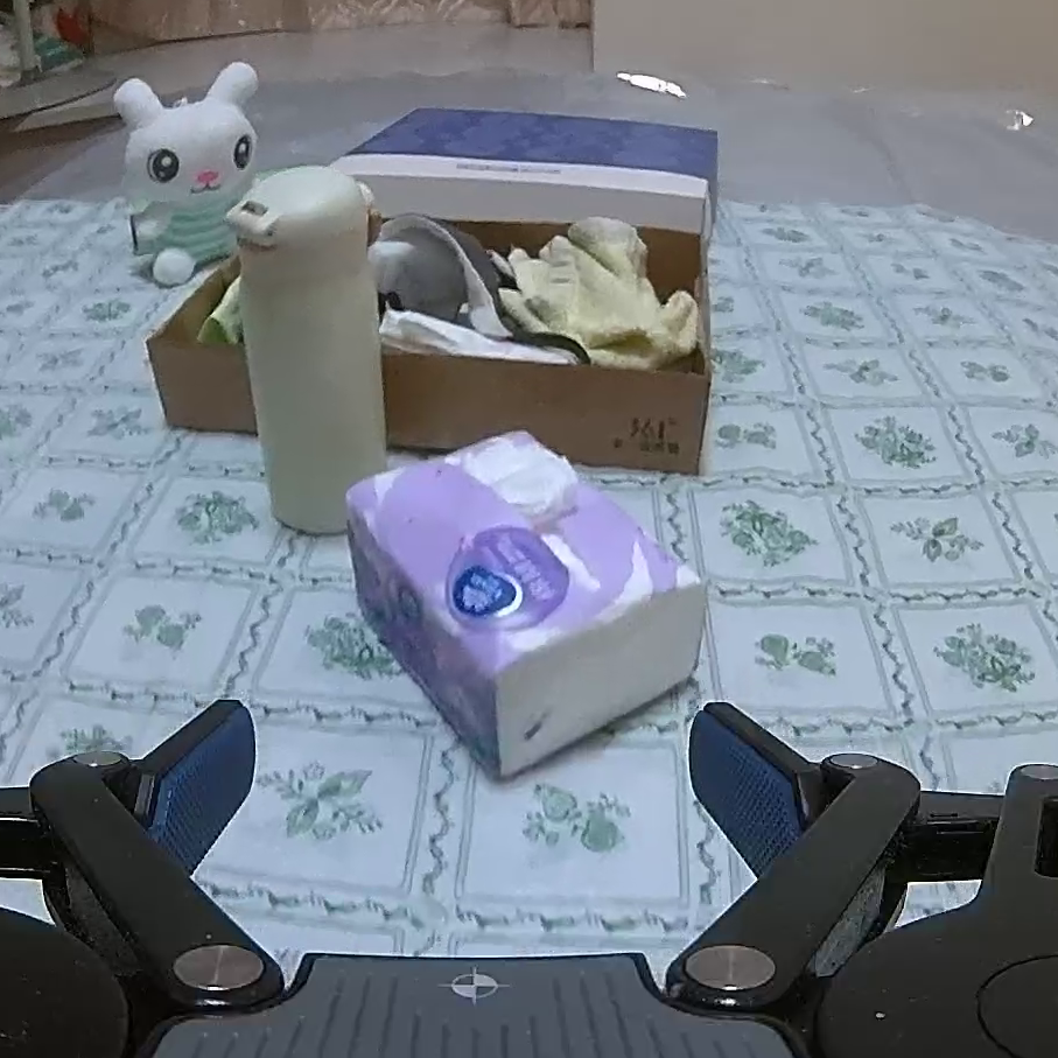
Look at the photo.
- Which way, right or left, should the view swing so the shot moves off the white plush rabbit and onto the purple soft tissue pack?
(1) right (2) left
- 1
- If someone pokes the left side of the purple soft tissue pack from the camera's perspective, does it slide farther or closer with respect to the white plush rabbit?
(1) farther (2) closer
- 1
